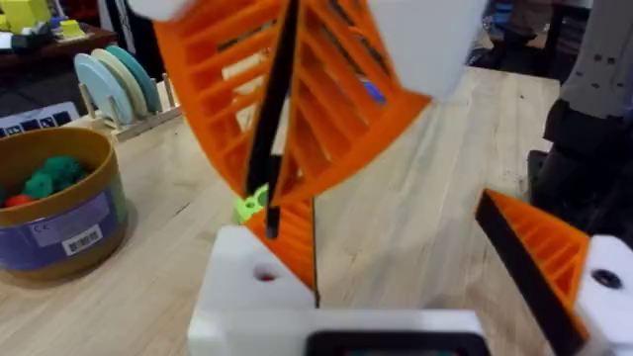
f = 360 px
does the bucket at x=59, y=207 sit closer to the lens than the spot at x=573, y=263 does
No
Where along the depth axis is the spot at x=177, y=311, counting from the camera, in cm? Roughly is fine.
32 centimetres
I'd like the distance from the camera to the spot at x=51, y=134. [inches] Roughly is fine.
15 inches
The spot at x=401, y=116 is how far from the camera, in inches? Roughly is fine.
4 inches
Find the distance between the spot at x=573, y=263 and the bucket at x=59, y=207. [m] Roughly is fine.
0.35 metres
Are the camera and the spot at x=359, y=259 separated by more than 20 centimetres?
Yes
